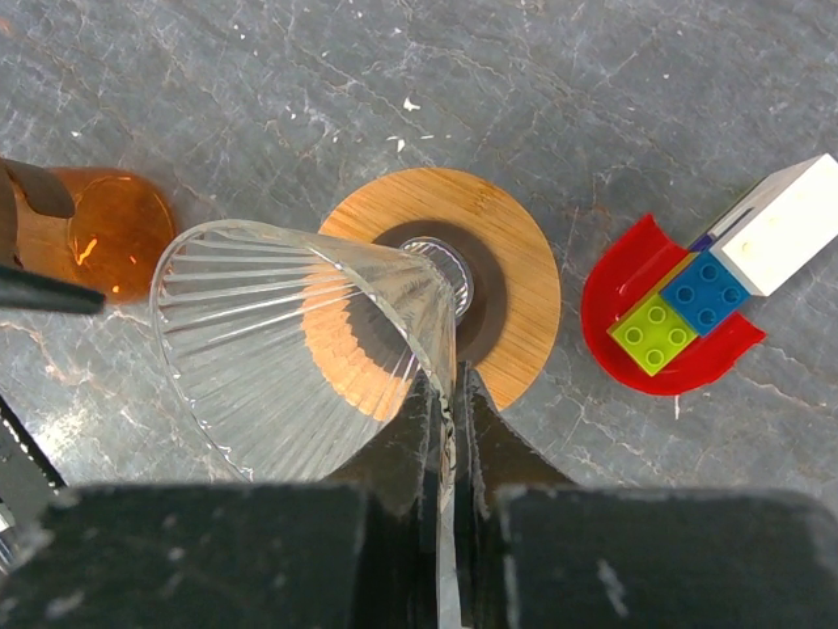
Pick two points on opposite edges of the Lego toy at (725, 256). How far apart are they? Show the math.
True size: about 15.0 cm
Opposite edges: (603, 368), (833, 159)
Size in the image = sqrt((833 - 603)^2 + (368 - 159)^2) = 311 px
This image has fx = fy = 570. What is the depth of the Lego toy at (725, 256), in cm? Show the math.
Distance from the camera = focal length * true size / size in the image = 570 * 15.0 / 311 = 27.5 cm
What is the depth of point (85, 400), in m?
0.390
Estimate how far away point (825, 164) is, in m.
0.259
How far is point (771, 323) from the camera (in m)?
0.340
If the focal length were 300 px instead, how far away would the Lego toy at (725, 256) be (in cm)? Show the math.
Distance from the camera = focal length * true size / size in the image = 300 * 15.0 / 311 = 14.5 cm
